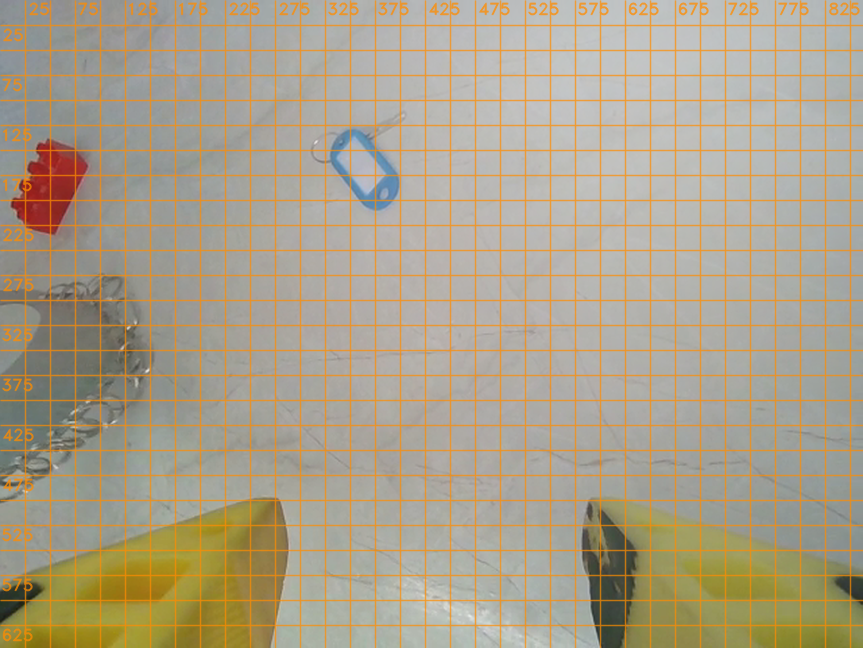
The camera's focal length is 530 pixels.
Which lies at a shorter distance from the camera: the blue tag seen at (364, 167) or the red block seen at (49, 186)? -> blue tag
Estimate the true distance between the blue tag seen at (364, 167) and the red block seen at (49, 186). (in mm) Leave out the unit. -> 286
